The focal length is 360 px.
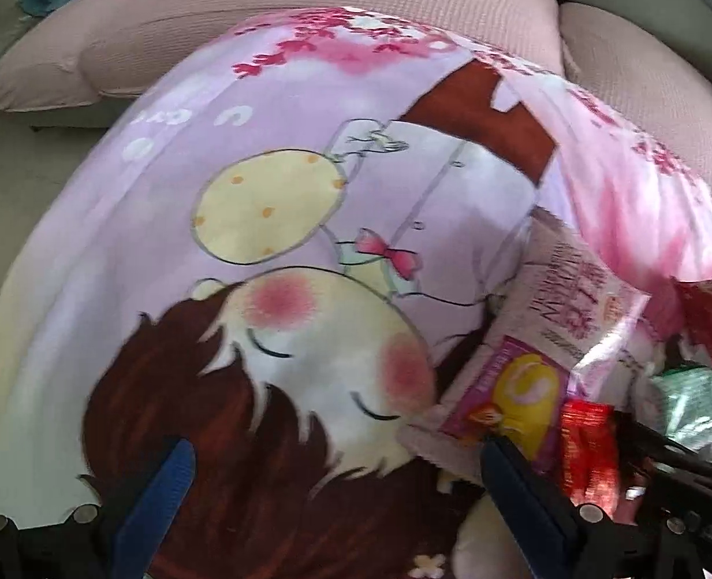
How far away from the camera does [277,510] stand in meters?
0.107

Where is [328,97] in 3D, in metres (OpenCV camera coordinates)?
(-0.014, -0.109, 0.179)

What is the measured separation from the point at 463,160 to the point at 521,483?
0.140 meters

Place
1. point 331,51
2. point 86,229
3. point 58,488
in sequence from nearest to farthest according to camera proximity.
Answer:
point 58,488, point 86,229, point 331,51

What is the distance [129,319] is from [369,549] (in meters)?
0.133

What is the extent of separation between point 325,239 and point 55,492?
16.4 cm

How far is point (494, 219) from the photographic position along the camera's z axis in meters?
0.147

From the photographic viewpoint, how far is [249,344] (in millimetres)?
125

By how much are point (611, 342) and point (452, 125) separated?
0.131 m

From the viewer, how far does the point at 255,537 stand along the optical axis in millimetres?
101

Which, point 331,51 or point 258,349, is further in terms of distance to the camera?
point 331,51

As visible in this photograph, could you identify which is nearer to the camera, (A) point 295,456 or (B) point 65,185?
(A) point 295,456

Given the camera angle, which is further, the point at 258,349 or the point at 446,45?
the point at 446,45

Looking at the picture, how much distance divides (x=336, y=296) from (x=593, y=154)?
0.623 ft

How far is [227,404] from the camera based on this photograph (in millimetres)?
118

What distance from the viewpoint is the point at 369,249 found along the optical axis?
13.8 centimetres

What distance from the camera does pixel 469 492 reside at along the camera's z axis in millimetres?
114

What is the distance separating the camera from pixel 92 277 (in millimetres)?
135

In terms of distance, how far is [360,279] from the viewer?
0.441ft

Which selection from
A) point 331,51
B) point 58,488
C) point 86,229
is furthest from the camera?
point 331,51

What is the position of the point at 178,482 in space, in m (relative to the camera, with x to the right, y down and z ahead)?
(-0.051, 0.054, 0.081)

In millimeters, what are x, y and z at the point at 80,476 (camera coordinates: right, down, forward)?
(-114, 73, 98)

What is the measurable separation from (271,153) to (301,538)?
165mm
